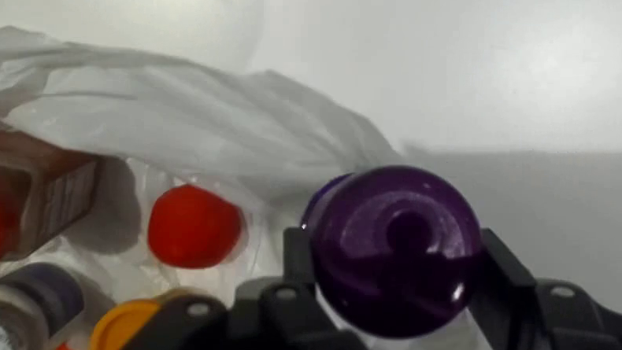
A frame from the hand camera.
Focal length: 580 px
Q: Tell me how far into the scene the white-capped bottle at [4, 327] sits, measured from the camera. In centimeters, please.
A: Roughly 23.9 cm
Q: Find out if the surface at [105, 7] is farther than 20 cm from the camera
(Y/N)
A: Y
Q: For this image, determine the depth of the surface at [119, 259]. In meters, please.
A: Roughly 0.308 m
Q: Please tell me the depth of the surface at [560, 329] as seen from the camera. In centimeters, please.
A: Roughly 10.8 cm
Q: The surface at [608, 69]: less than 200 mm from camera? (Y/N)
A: N
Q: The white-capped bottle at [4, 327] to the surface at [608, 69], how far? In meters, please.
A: Roughly 0.305 m
